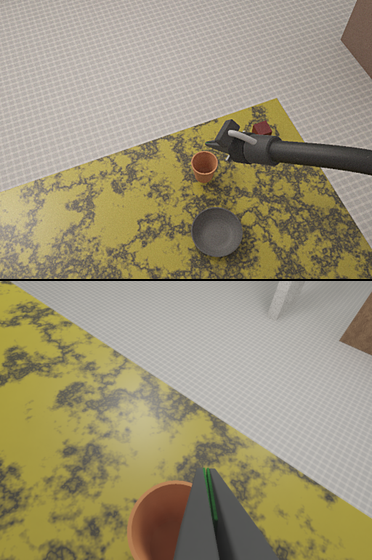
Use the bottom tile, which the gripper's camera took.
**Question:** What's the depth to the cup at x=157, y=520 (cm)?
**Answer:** 24.1 cm

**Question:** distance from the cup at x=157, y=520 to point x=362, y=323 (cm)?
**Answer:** 228.4 cm

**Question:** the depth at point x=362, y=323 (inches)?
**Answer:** 73.9 in

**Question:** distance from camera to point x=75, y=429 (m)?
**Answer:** 0.317 m

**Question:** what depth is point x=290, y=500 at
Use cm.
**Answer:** 28.3 cm

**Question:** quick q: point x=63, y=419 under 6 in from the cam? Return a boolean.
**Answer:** False

